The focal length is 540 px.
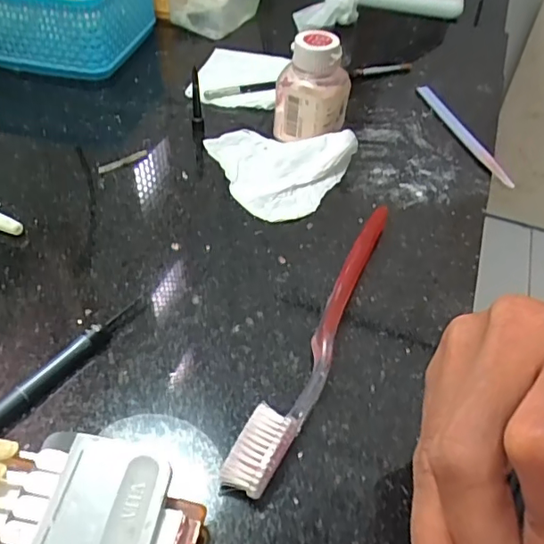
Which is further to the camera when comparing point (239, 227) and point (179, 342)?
point (239, 227)

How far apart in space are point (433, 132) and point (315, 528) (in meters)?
0.305

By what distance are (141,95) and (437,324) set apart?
0.946 feet

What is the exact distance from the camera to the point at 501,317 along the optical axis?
0.164 m

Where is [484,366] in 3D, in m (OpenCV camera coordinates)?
(0.060, 0.027, 0.155)

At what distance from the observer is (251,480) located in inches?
8.19

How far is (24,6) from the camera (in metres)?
0.392

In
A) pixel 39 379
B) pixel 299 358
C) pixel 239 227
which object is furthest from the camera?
pixel 239 227

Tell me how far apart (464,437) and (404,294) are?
156 mm

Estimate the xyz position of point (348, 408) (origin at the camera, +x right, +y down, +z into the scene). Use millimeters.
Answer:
(34, 61, 243)

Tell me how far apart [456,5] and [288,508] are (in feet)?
1.974

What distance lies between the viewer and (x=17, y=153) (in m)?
0.353

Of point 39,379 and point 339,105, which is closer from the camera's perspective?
point 39,379

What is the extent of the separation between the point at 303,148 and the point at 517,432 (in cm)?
26.4

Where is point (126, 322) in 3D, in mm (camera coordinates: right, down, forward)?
(-72, 25, 267)

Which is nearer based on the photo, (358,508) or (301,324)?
(358,508)

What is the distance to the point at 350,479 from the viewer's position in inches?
8.70

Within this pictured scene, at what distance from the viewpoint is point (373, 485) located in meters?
0.219

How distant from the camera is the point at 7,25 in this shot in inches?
16.06

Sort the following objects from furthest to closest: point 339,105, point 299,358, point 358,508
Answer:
point 339,105 → point 299,358 → point 358,508

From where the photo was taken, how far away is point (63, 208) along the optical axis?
12.78 inches

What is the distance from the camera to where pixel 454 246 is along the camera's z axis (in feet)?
1.057
